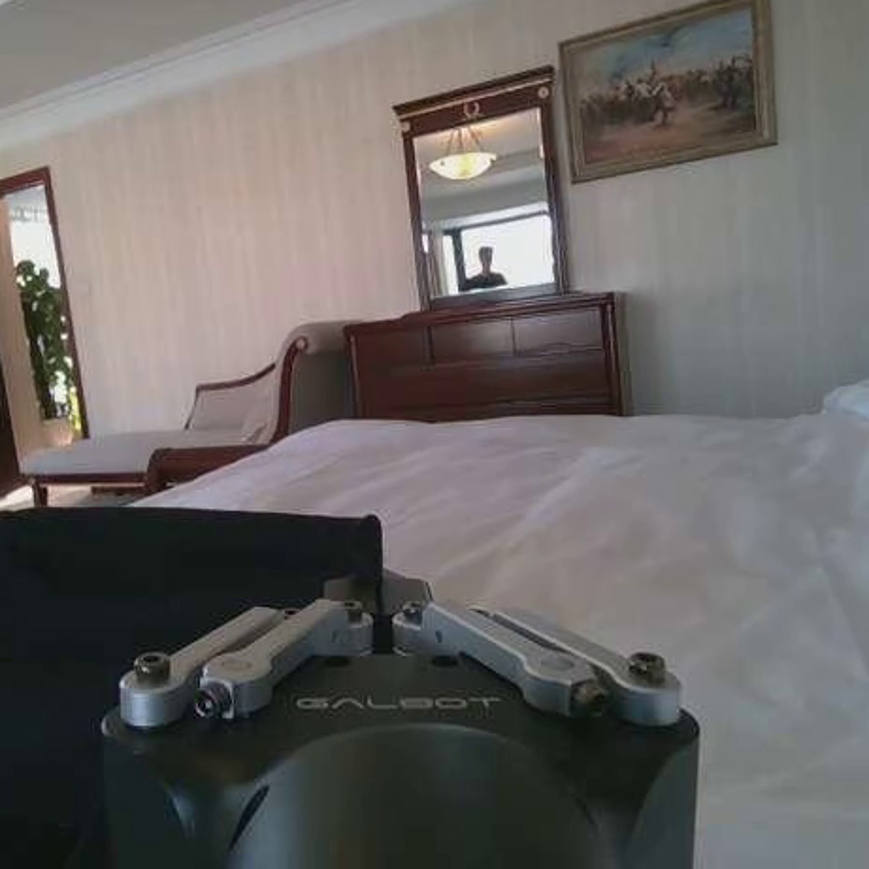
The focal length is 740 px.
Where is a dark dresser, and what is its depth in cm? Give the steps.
Pixel: (543, 355)
Edges: (350, 364), (620, 353)
Size in the image = √((620 - 350)² + (364 - 353)²) = 270 px
Physical size ≈ 114.6 cm
Depth = focal length × physical size / size in the image = 740 × 114.6 / 270 = 314.1 cm
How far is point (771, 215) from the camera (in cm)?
297.6
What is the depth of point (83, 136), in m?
4.43
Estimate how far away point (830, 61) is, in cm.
281.4
